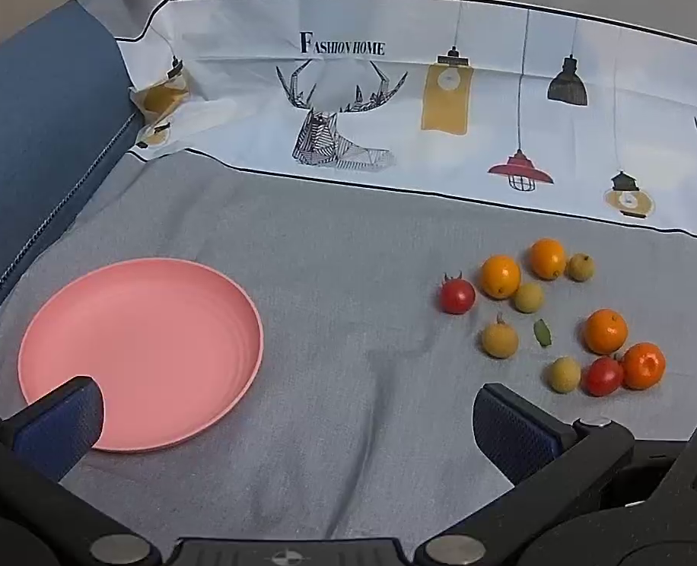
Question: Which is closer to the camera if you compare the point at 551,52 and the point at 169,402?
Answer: point at 169,402

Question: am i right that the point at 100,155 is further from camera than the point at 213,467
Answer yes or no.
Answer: yes

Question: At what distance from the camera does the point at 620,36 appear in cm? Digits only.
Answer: 65.4

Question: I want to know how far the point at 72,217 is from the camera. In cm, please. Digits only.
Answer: 56.0

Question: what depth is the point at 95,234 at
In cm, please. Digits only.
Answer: 52.3

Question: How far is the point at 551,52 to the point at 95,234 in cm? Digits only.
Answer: 60.1

